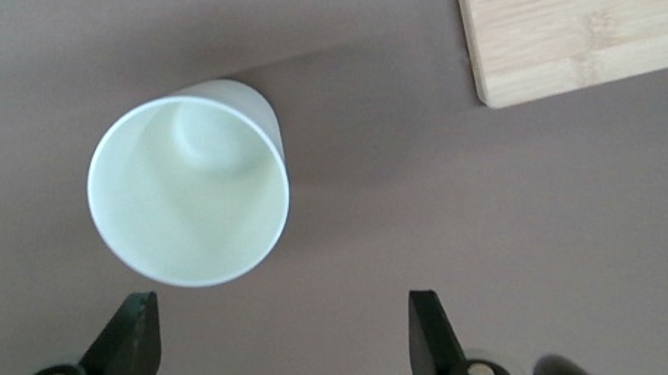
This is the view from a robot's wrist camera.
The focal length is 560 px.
Input: Determine the left-right offset of the small white plastic cup at (188, 183) from the fingertips.
(1) left 5 centimetres
(2) right 5 centimetres
Output: (1) left 5 centimetres
Input: Relative to the claw's center line in the wrist camera, how far up or down is the small white plastic cup at (188, 183)? Roughly is fine.
Output: up 1 centimetre
Input: if the hand moves 7 centimetres straight ahead, does it still fall short of the small white plastic cup at (188, 183)
(1) No
(2) Yes
Output: (2) Yes
